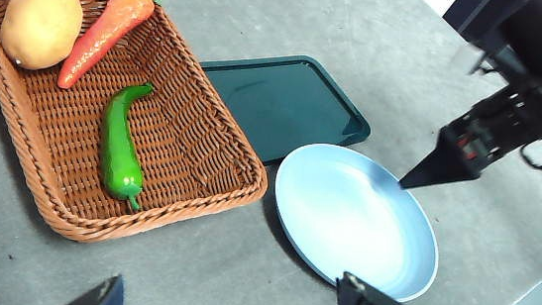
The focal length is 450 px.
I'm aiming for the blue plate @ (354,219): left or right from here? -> right
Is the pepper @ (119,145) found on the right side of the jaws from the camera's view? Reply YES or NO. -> NO
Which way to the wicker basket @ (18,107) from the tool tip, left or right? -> left
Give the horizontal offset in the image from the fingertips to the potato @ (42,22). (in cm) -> 16.7cm left
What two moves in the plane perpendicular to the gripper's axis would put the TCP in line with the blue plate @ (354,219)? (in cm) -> 13.8cm right / 13.0cm down
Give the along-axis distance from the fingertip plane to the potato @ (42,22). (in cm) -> approximately 31.0cm
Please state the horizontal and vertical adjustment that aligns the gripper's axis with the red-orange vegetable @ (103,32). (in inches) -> 5.0in left / 2.7in up
